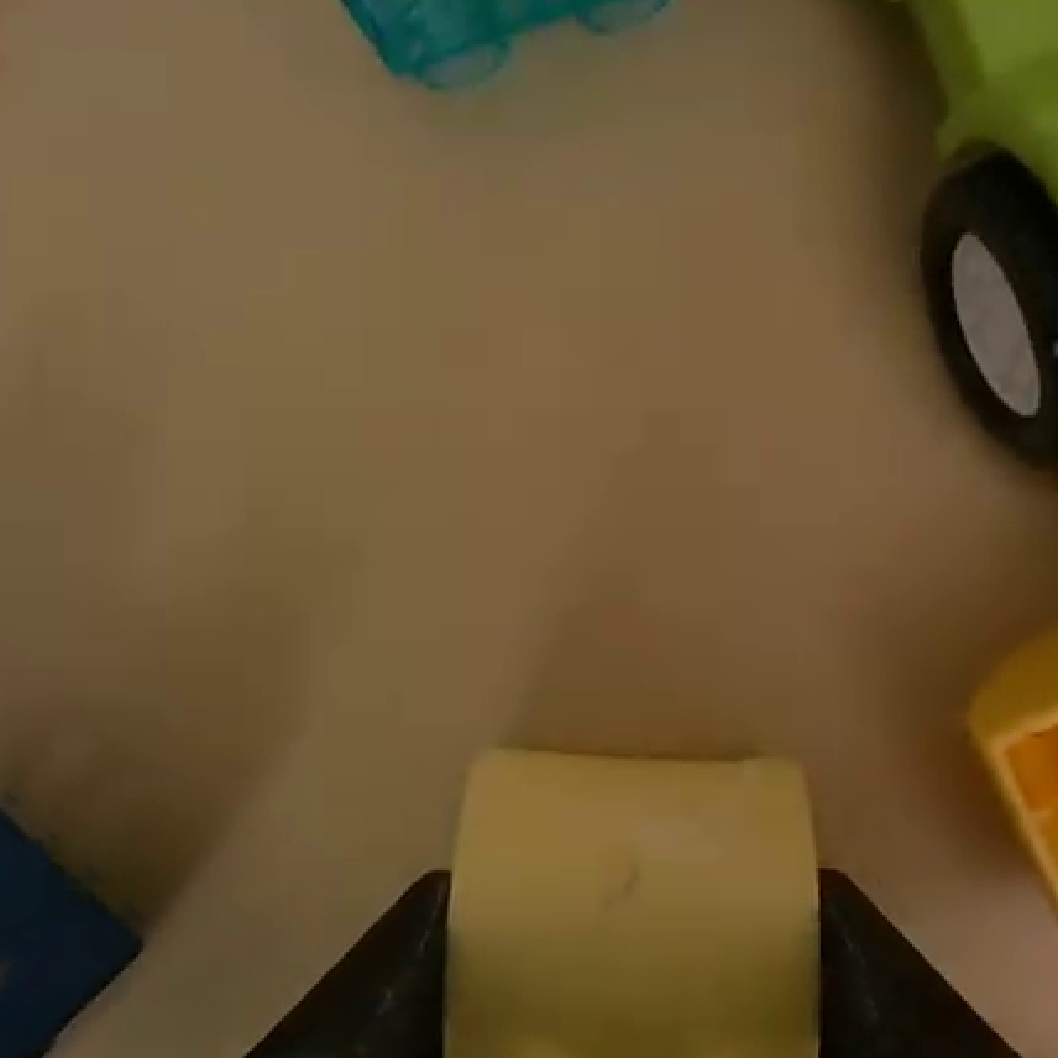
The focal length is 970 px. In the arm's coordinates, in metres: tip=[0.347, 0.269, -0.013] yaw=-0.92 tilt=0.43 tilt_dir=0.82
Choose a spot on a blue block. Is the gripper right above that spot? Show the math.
Blue block: pixel (443, 28)
Going straight down, the gripper lands at: (626, 925)
Offset right in the picture ≈ -0.016 m
Offset up in the picture ≈ 0.086 m
Picture right, in the arm's axes = (cos(yaw), sin(yaw)) = (cos(-0.92), sin(-0.92)) = (0.606, -0.796)
Picture up, in the arm's axes = (-sin(yaw), cos(yaw)) = (0.796, 0.606)
Move = offset right × picture right + offset up × picture up = -0.016 × (0.606, -0.796) + 0.086 × (0.796, 0.606) = (0.059, 0.065) m
New position = tip + move = (0.347, 0.269) + (0.059, 0.065) = (0.406, 0.334) m
Distance to move = √(0.059² + 0.065²) = 0.088 m
Lined up (within 0.02 m)? 0.088 ≥ 0.02, so no
